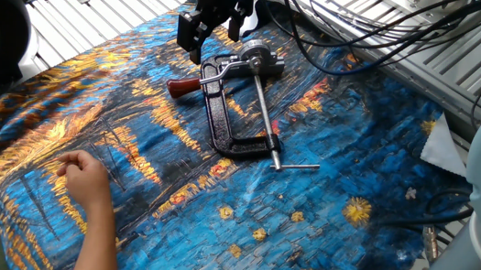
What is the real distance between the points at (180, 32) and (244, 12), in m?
0.132
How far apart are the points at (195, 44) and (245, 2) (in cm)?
11.7
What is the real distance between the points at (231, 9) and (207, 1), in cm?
5.7
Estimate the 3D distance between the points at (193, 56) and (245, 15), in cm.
11.9
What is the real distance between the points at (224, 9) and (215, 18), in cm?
2.6
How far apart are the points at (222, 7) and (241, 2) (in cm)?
6.5
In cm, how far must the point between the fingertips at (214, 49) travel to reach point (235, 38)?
4.4
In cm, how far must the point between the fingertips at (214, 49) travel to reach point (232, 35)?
4.4
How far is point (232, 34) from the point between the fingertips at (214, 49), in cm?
4.5
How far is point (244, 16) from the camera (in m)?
0.735
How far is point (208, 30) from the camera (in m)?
0.675
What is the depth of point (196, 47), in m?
0.688
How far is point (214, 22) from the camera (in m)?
0.672
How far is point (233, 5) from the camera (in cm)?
68.6
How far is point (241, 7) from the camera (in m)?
0.737
